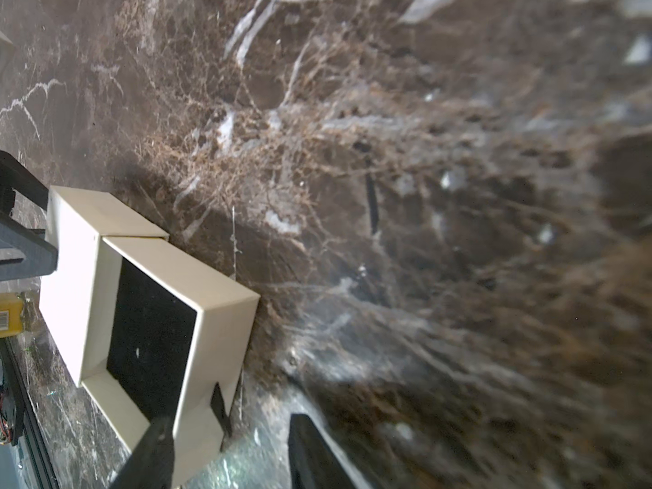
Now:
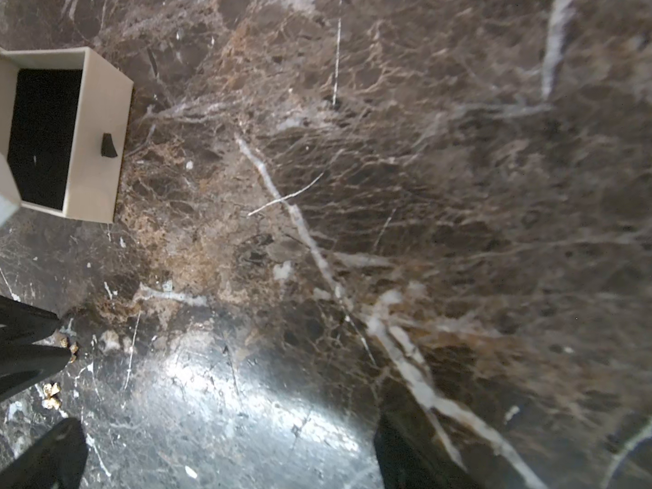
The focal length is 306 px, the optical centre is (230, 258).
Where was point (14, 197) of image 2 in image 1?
moved
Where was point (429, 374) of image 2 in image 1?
out of view
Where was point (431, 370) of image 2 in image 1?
out of view
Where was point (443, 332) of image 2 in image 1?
out of view
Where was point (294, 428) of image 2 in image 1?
out of view
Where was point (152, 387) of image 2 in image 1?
out of view
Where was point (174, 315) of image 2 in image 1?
out of view
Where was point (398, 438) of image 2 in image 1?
on the gripper
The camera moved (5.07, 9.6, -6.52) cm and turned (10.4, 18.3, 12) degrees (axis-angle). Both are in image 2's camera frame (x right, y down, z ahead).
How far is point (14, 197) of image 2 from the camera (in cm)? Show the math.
Match in image 1: it moved, so can't triangulate
Depth by eye ≈ 9.8 cm
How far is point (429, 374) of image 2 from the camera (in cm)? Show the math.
Match in image 1: out of view, so can't triangulate
Depth by eye ≈ 11.0 cm
